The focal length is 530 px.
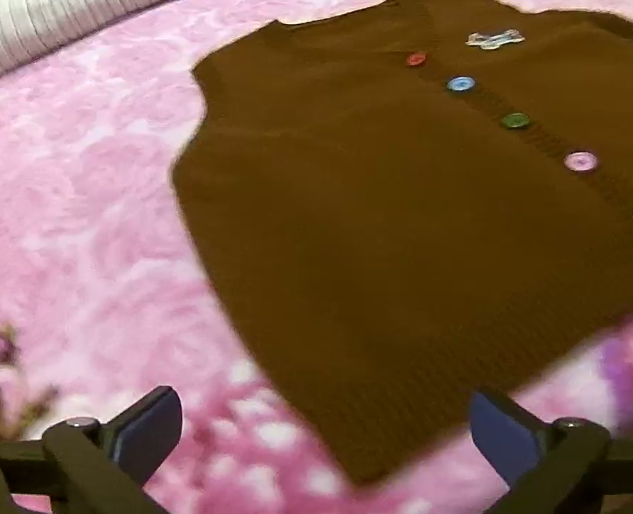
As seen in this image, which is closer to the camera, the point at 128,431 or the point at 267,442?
the point at 128,431

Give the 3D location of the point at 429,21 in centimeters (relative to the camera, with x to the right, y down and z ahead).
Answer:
(11.8, -24.8, 50.6)

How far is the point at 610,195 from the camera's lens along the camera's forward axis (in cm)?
27.5

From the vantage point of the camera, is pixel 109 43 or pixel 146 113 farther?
pixel 109 43

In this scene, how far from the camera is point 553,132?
32.7 cm

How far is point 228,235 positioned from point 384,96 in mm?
171

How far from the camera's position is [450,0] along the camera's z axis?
1.796 ft

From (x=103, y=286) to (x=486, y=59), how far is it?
354 millimetres

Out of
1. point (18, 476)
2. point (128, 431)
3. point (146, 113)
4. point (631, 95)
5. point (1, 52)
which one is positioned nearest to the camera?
point (18, 476)

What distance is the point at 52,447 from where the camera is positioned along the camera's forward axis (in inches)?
3.26

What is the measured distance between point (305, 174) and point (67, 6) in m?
0.580

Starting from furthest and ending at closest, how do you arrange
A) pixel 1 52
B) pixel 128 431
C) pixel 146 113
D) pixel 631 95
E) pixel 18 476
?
pixel 1 52
pixel 146 113
pixel 631 95
pixel 128 431
pixel 18 476

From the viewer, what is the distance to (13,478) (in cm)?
8.0

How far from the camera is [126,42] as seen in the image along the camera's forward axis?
25.20 inches

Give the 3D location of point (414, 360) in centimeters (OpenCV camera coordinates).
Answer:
(4.5, 4.7, 23.6)

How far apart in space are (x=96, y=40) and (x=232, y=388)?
2.096 ft

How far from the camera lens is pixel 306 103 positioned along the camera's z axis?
0.413m

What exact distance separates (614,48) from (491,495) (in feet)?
1.345

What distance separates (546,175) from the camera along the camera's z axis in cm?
29.7

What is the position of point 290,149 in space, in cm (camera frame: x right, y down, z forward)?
(-1.8, -7.5, 36.2)

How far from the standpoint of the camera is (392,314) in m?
0.255

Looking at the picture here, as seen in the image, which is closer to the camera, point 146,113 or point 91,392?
point 91,392

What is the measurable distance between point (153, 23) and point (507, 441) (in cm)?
72.2
